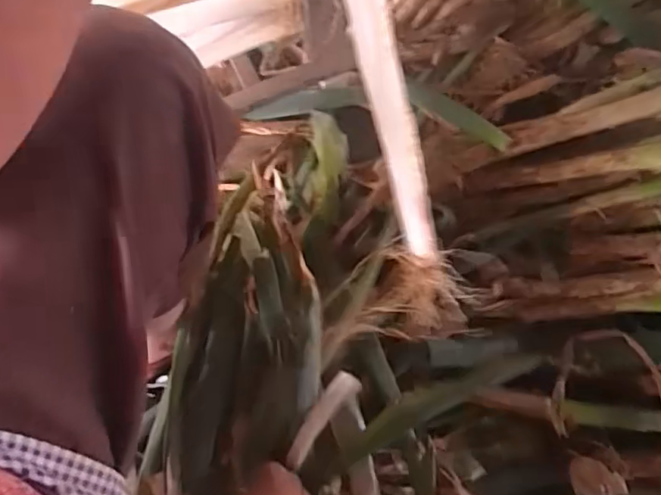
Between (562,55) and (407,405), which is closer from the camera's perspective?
(407,405)

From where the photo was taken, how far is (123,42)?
0.330 metres

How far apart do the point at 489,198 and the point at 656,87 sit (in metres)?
0.226

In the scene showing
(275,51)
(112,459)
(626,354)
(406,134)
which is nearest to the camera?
(406,134)

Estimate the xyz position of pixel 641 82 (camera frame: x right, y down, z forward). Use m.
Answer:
(0.365, -0.194, 0.658)

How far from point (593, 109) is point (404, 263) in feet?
1.342

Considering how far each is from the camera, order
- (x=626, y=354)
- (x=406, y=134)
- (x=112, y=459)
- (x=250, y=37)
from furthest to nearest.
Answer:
1. (x=626, y=354)
2. (x=250, y=37)
3. (x=112, y=459)
4. (x=406, y=134)

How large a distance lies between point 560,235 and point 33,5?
59.8 centimetres

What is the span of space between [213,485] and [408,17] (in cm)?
64.1

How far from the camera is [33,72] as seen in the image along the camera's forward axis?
267 mm

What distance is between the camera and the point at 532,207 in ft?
2.201

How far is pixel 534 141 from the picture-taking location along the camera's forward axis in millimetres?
651

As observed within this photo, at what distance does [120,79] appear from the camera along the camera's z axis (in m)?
0.330

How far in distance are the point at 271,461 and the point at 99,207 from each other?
34.7cm

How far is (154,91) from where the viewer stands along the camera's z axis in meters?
0.341

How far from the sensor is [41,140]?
331 millimetres

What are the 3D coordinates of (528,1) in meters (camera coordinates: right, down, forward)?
(0.257, -0.319, 0.728)

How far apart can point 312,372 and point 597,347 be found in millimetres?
404

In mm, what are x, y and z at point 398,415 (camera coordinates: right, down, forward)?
(72, 178, 591)

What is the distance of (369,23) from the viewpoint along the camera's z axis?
270 millimetres

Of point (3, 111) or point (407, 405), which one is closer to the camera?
point (3, 111)

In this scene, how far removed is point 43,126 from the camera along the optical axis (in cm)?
32.9

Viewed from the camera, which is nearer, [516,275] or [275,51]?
[516,275]
